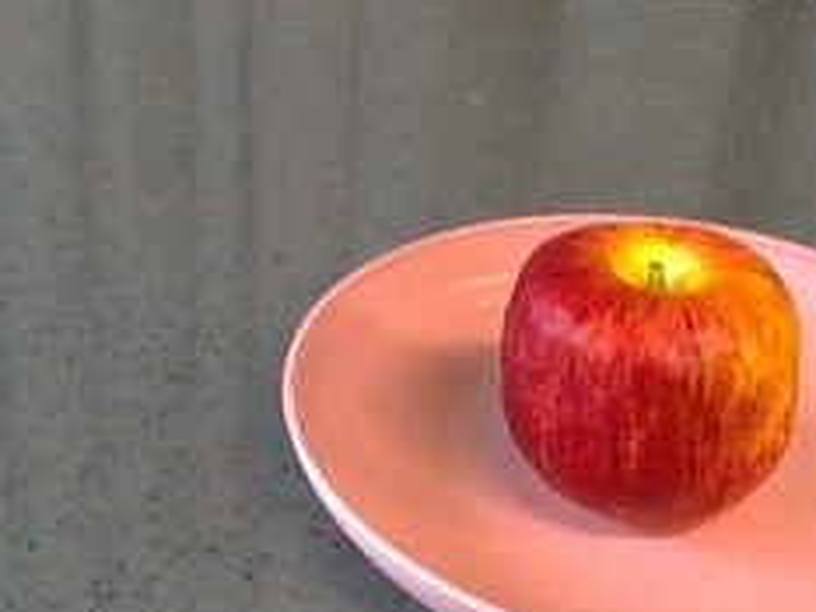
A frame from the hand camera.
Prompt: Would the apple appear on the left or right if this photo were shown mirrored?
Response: left

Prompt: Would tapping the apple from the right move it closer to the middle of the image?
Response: yes

